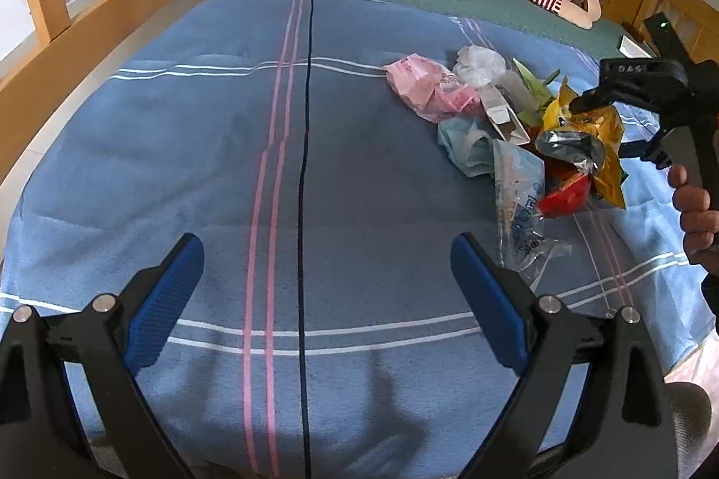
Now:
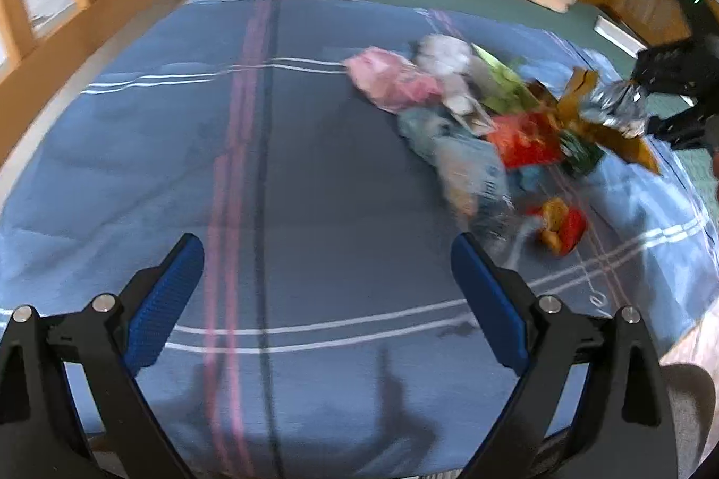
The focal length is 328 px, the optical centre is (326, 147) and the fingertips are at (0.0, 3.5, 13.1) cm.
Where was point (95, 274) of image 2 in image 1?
[120, 269]
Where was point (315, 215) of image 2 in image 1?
[354, 219]
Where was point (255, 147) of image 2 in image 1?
[294, 146]
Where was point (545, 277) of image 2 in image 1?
[565, 292]
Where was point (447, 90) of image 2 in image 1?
[485, 102]
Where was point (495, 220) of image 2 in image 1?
[526, 233]
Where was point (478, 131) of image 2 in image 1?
[515, 143]
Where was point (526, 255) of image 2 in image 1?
[549, 269]
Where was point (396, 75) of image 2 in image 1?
[436, 84]
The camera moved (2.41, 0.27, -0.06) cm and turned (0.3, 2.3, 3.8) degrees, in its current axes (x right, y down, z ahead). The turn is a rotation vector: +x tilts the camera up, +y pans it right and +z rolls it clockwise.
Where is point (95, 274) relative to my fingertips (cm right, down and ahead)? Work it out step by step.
Match in image 1: (120, 269)
Lens distortion: too large to triangulate
Depth ≈ 18.5 cm
Right of the camera ≈ -17.2 cm
Down from the camera ≈ 9.5 cm
From the fingertips = (right, down, depth) - fingertips = (-17.2, 9.5, 18.5) - (0.0, 3.5, 13.1) = (-17.2, 6.0, 5.4) cm
Between the fingers? no
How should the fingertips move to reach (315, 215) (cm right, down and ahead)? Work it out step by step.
Match in image 1: (354, 219)
Lens distortion: small
Corrected for the turn = (354, 219) rotated by (-0.3, -2.3, -3.8) degrees = (346, 219)
Parallax in x = 346 - 315 = 31 px
Pixels from centre = 346 - 326 = 20 px
Depth = (focal length × move right - pixels from centre × move ahead) / parallax = (328 × 2.41 - 20 × (-0.06)) / 31 = (790.48 - (-1.2)) / 31 = 791.68 / 31 = 25.5 cm
Right of the camera = (x - centre x) × depth / focal length = (315 - 326) × 25.5 / 328 = -0.9 cm
Down from the camera = (y - centre y) × depth / focal length = (215 - 147) × 25.5 / 328 = 5.3 cm
From the fingertips = (right, down, depth) - fingertips = (-0.9, 5.3, 25.5) - (0.0, 3.5, 13.1) = (-0.9, 1.8, 12.4) cm
Between the fingers? no
